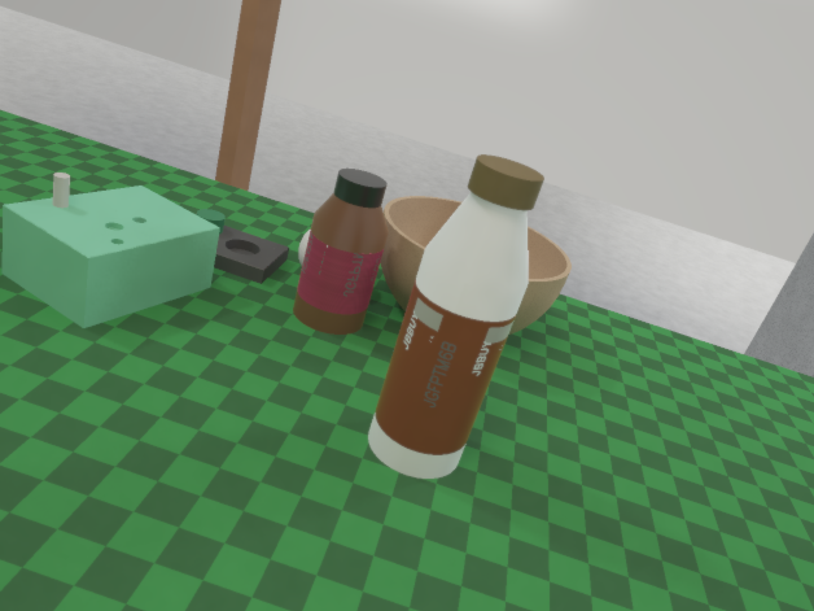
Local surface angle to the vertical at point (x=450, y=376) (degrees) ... 0°
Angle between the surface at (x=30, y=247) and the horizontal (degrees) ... 90°
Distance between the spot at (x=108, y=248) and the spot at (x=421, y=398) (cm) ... 19 cm
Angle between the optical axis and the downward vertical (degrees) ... 65°
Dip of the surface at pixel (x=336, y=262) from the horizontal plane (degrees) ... 90°
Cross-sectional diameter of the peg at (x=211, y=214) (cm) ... 2 cm
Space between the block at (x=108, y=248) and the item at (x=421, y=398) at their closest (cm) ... 15 cm
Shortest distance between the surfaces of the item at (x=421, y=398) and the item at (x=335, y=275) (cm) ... 8 cm
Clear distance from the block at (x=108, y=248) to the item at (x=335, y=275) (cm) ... 5 cm
